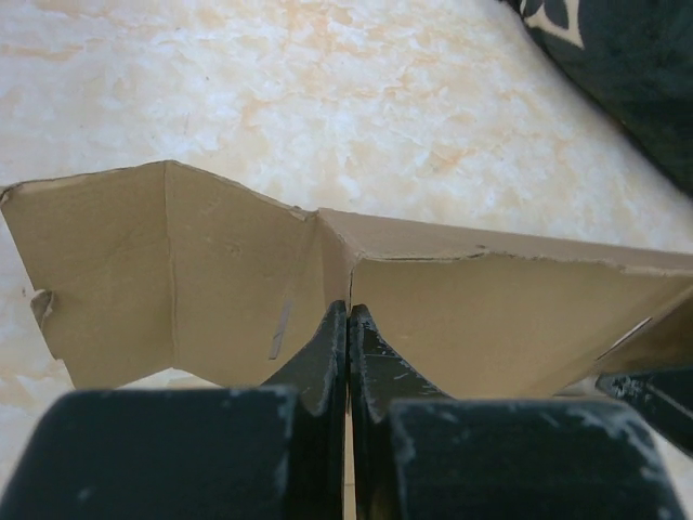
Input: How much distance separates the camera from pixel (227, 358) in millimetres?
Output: 284 millimetres.
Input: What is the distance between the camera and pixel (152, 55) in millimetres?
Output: 369 millimetres.
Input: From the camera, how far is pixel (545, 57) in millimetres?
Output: 536 millimetres.
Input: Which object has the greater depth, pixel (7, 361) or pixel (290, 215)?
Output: Pixel (7, 361).
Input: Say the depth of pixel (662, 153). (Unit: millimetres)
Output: 493 millimetres.
